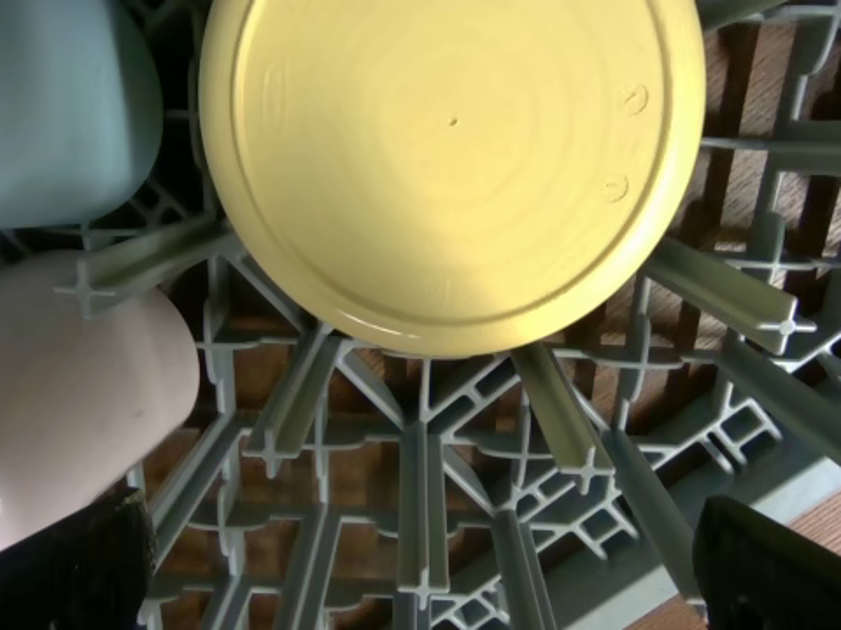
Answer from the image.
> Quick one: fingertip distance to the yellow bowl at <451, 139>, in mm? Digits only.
70
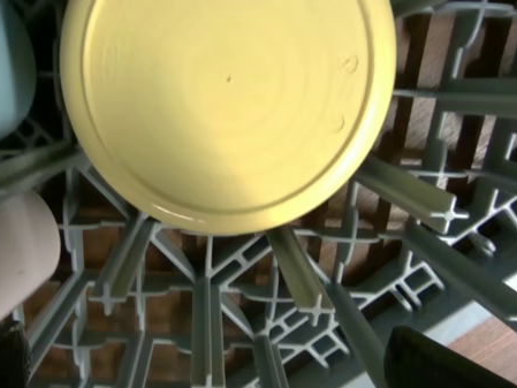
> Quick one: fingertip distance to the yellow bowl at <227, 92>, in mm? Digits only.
69
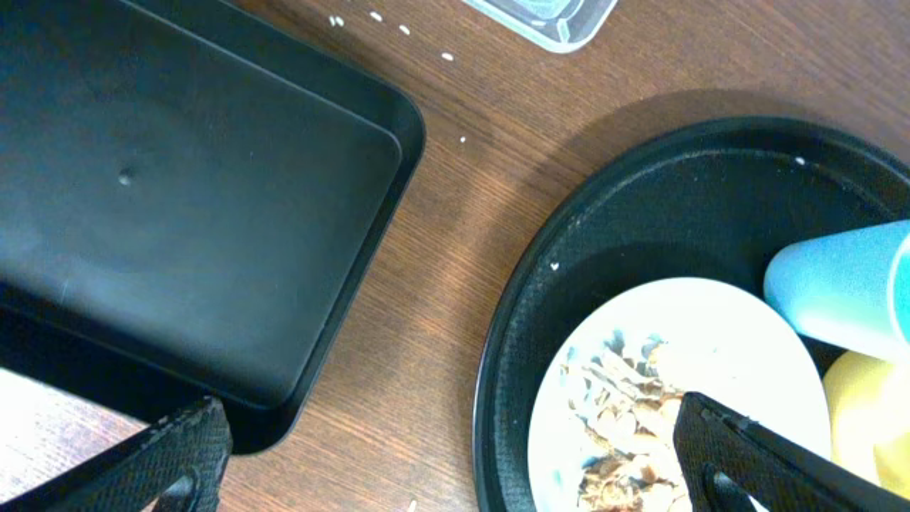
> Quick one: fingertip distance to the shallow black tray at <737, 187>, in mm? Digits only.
278
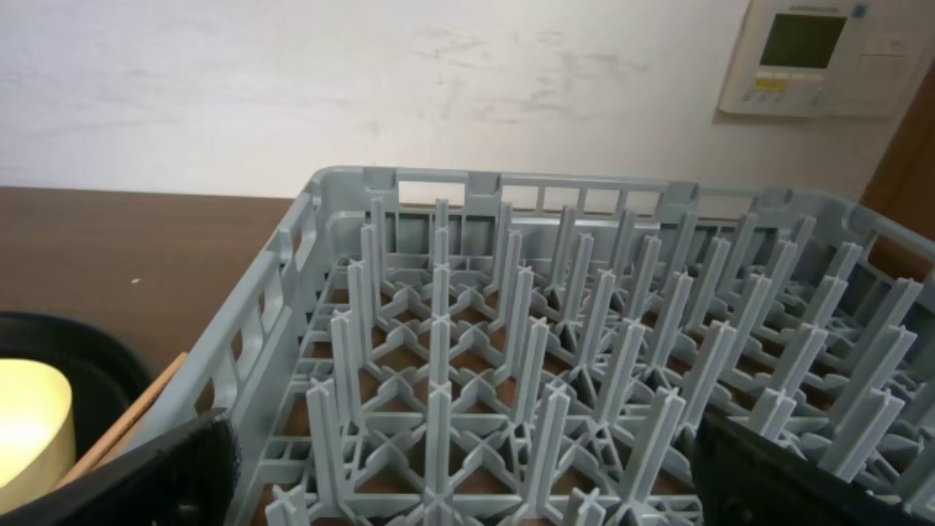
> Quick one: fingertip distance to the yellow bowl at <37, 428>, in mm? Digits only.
266
